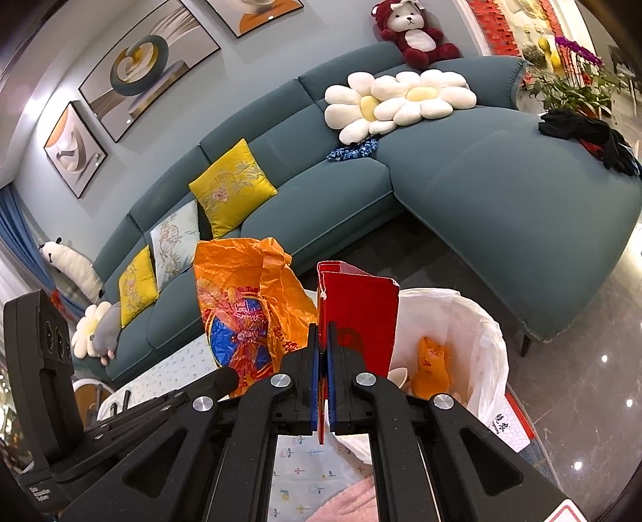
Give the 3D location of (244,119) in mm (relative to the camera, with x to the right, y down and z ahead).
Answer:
(-446, -866, 1192)

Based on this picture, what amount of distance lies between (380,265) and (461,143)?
0.622 m

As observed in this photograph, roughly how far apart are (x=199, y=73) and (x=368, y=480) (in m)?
1.887

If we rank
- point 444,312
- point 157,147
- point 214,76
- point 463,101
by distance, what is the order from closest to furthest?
1. point 444,312
2. point 463,101
3. point 214,76
4. point 157,147

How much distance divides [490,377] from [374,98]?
4.436 feet

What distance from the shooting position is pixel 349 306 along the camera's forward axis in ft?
0.405

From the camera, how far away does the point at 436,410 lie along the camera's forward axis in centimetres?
6.1

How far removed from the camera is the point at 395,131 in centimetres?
97.0

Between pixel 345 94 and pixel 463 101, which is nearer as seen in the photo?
pixel 463 101

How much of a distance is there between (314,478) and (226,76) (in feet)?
5.883

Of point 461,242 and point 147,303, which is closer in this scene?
point 461,242

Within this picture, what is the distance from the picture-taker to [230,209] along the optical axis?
45.70 inches

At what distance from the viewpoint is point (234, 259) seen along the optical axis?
0.585 feet

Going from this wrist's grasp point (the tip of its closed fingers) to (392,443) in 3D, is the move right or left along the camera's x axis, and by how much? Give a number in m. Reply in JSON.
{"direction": "right", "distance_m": 0.017}

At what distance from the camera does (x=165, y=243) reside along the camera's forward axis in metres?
1.181

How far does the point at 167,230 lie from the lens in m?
1.196

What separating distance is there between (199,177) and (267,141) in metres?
0.432

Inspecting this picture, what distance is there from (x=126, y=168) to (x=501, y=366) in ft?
6.655

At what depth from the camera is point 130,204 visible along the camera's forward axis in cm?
135.0

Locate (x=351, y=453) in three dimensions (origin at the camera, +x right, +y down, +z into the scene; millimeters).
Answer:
(38, 240, 261)

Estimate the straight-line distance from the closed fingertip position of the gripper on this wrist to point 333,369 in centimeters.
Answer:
4.2

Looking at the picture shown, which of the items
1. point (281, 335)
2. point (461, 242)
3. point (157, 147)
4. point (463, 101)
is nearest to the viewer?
point (281, 335)

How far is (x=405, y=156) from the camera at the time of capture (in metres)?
0.774

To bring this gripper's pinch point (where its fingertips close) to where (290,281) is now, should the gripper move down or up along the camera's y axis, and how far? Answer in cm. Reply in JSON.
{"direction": "up", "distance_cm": 2.8}

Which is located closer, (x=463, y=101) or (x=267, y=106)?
(x=463, y=101)

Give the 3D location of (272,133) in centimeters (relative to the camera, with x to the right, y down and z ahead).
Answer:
(-28.1, -76.8, 123.0)

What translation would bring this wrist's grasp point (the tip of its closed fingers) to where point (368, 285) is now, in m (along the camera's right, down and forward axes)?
(0.022, -0.029, -0.006)
